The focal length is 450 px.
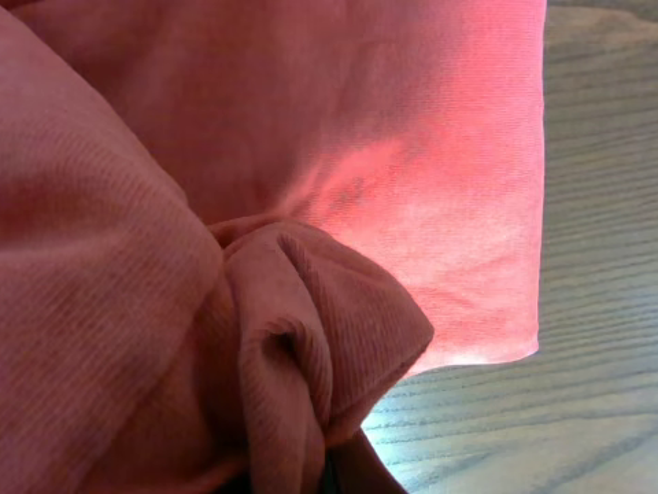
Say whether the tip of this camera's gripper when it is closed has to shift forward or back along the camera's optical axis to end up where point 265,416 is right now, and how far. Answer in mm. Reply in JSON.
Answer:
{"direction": "back", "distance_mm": 25}

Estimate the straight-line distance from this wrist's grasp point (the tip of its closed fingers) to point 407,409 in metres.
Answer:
0.128

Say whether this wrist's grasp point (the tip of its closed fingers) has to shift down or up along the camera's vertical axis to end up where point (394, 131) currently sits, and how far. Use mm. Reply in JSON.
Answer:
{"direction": "up", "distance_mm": 74}

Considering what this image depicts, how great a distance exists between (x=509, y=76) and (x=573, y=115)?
0.042 metres

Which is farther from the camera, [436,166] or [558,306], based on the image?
[558,306]

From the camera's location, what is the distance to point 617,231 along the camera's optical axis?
0.660 feet

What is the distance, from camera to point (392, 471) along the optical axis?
0.709 feet

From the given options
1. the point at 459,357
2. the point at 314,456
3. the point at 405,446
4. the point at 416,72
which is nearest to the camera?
the point at 314,456

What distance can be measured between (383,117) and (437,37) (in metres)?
0.031

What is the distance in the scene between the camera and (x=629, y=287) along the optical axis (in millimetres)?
211

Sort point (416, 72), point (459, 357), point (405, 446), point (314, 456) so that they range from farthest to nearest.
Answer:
point (405, 446)
point (459, 357)
point (416, 72)
point (314, 456)

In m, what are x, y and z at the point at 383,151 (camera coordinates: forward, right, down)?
(0.160, 0.019, -0.034)

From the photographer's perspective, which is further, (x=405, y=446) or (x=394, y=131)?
(x=405, y=446)

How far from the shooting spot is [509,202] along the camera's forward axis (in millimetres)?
168

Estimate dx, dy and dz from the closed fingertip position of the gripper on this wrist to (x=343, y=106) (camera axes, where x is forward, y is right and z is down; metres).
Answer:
(0.060, 0.014, -0.082)

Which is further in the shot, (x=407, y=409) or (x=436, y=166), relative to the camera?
(x=407, y=409)

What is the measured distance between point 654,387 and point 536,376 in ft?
0.216

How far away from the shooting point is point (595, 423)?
232mm

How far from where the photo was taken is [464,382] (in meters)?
0.209

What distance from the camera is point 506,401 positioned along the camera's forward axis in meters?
0.217

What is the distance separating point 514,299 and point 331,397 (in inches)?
4.81

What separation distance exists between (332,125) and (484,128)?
5.4cm

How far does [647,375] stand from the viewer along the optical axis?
229 millimetres

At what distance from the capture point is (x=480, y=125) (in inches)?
6.35

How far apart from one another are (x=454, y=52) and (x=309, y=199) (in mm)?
69

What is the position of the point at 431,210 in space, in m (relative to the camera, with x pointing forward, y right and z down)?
(0.167, 0.037, -0.013)

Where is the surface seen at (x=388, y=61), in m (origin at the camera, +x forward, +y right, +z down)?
(0.152, 0.020, -0.063)
